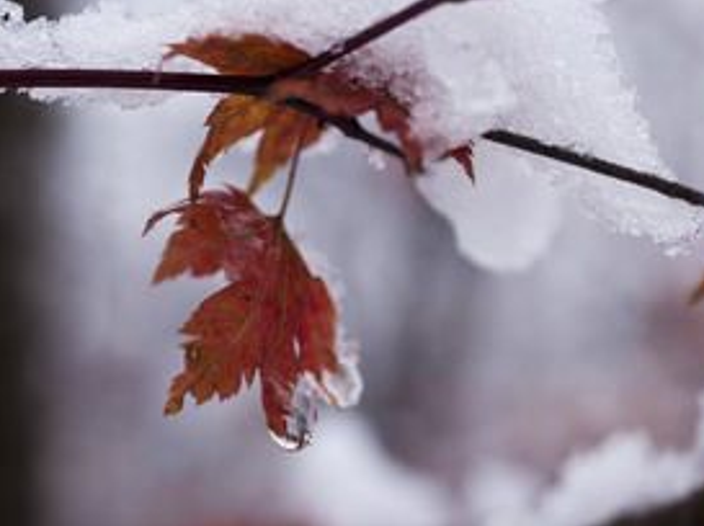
What's the overall length of the orange leaf at (246, 308)? Use metres. Round it.

0.05m.

what's the real distance the snow clump on branch at (318, 11) to the orange leaf at (246, 308)
Use metres. Round it.

0.06m.

